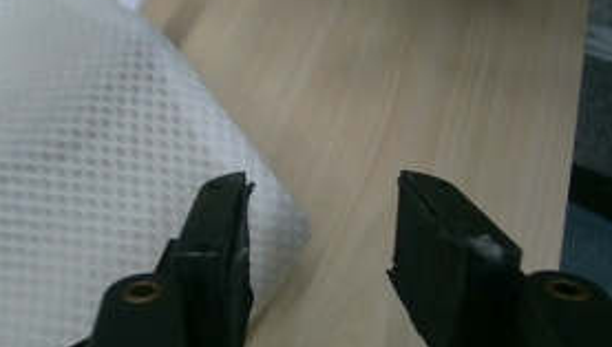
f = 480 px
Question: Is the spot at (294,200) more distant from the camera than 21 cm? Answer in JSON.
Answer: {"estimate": false}

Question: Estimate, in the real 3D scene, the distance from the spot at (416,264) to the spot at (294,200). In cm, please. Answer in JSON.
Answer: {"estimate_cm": 8.4}

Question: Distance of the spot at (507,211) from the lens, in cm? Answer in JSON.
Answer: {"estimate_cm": 18.2}

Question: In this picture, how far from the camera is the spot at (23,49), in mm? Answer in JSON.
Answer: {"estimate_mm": 177}

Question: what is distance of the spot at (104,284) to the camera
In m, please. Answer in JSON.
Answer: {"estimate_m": 0.150}

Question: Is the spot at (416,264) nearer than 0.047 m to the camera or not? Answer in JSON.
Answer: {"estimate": false}

